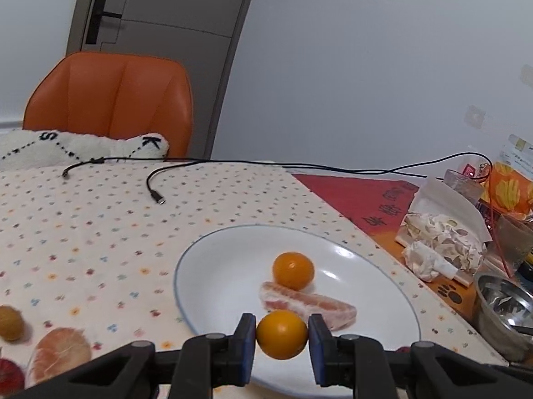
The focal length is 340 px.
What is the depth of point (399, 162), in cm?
98.6
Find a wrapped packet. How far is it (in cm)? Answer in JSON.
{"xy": [442, 233], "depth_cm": 46.1}
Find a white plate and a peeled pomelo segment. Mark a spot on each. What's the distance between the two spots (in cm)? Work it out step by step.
White plate: pixel (224, 265), depth ≈ 30.3 cm
Peeled pomelo segment: pixel (310, 304), depth ≈ 27.9 cm
Difference in the image plane ≈ 8.2 cm
Depth difference = 30.3 - 27.9 = 2.4 cm
Distance = √(difference in the image plane² + depth difference²) = √(8.2² + 2.4²) = 8.5 cm
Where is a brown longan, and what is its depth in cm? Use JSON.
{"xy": [8, 322], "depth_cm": 17.2}
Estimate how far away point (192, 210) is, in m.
0.416
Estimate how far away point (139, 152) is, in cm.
73.5
